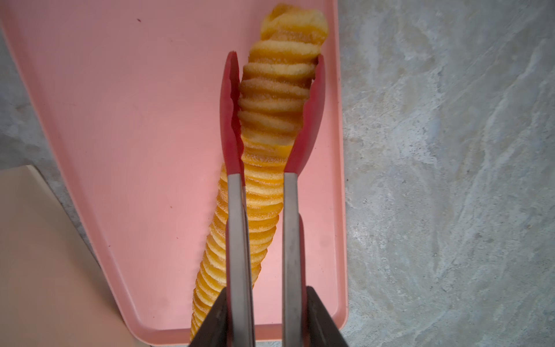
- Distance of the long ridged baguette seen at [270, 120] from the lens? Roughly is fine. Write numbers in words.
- Eleven centimetres
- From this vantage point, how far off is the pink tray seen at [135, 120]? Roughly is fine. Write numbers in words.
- Eighteen centimetres
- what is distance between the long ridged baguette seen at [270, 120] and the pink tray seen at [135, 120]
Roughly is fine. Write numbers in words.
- Fifteen centimetres
